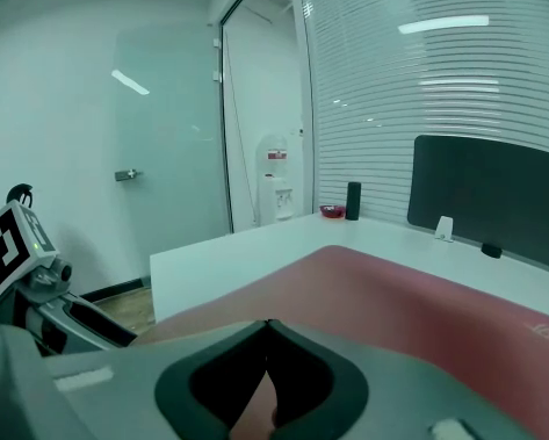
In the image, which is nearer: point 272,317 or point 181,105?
point 272,317

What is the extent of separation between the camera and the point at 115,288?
1152 mm

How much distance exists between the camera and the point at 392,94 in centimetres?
39.8

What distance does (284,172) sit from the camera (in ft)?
6.06

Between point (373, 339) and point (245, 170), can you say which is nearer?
point (373, 339)

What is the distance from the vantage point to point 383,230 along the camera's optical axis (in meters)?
0.43

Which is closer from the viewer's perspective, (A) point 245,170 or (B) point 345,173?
(B) point 345,173

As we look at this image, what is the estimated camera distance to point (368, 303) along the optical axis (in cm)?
17.5

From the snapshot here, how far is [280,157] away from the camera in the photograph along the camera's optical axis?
178.0cm

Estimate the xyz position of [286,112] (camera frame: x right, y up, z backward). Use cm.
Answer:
(14.2, 130.2, -195.9)

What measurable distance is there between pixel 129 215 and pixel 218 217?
72.3cm

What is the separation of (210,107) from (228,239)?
131.6 cm

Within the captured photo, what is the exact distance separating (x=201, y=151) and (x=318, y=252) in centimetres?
132.1

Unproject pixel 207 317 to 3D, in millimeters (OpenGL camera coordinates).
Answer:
(-73, -105, -166)

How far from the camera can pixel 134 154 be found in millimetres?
1040

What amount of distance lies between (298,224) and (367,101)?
447 millimetres

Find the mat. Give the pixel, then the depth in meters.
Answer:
(420, 304), 0.159 meters

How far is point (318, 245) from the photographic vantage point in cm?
35.6
